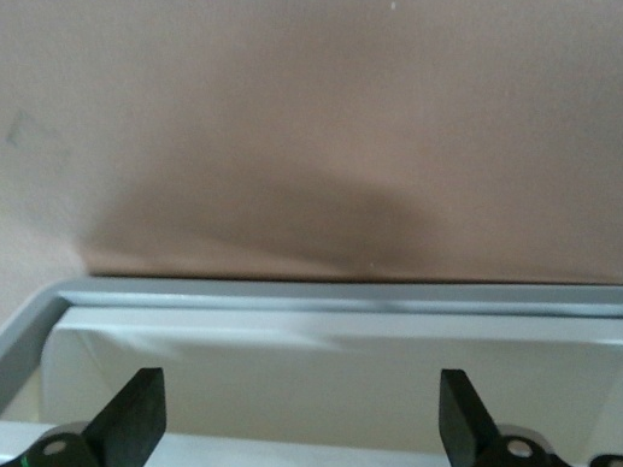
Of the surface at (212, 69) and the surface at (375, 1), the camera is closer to the surface at (375, 1).
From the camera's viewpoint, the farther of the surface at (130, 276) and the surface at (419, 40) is the surface at (130, 276).
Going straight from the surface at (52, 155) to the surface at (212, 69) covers 8.6 centimetres.
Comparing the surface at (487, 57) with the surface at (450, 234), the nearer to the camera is the surface at (487, 57).
